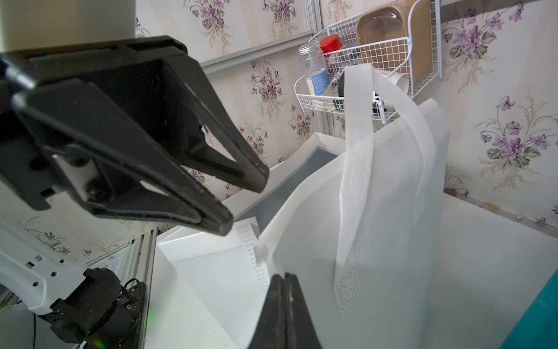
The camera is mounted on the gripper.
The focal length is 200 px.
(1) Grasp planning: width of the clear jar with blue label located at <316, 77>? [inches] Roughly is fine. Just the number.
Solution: 2
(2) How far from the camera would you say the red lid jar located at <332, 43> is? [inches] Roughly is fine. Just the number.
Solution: 21
